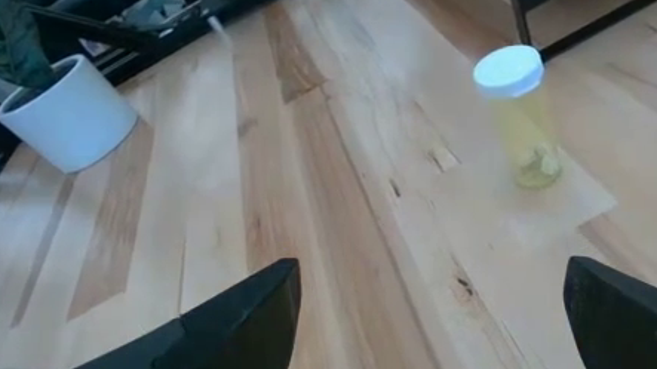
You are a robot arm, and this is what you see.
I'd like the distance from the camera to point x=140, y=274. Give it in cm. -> ~32.5 cm.
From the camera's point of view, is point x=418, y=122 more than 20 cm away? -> Yes.
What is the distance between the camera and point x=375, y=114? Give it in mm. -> ~321 mm.
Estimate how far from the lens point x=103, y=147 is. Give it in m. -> ~0.497 m.
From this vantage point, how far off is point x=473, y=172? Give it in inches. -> ~9.5 in.
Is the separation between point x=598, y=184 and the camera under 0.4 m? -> Yes.
